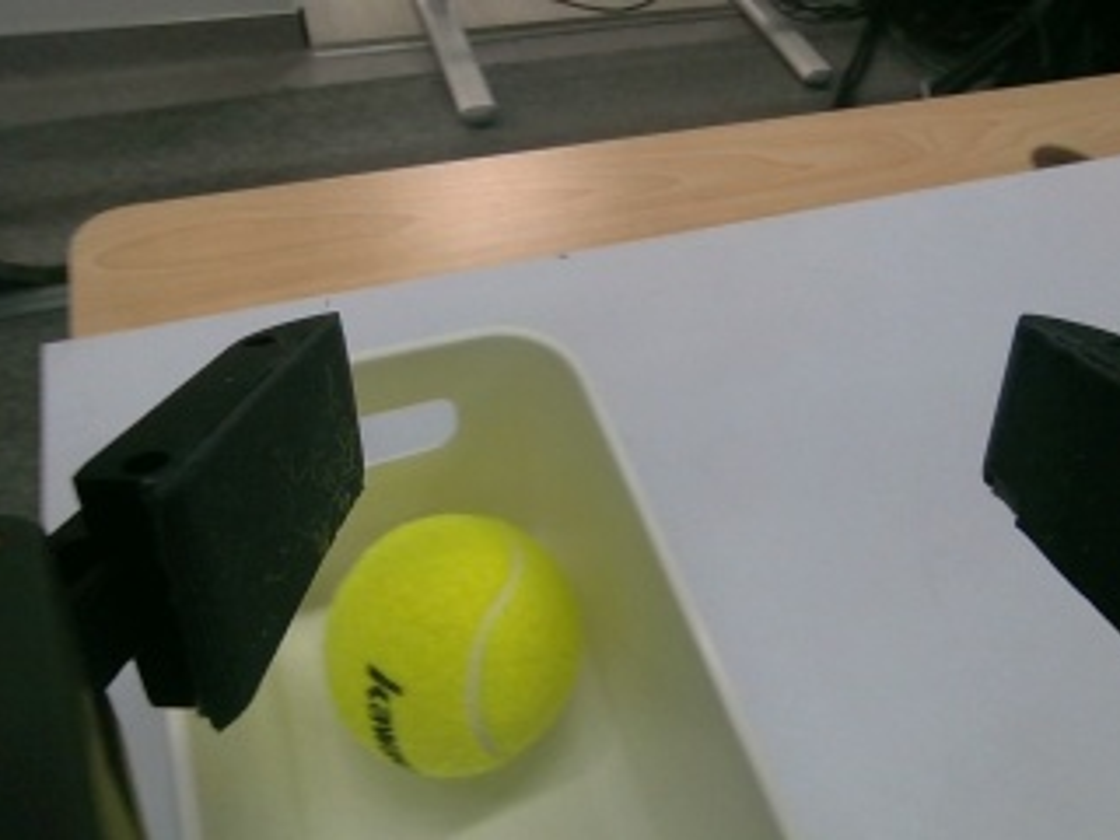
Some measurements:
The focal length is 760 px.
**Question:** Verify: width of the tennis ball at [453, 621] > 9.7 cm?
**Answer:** No

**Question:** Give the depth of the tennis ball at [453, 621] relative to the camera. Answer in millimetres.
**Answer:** 176 mm

